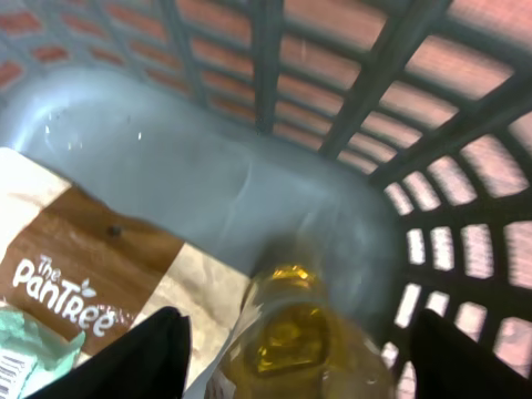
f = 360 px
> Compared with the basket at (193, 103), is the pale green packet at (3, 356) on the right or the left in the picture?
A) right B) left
B
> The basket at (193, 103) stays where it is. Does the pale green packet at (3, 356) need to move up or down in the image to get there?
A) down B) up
B
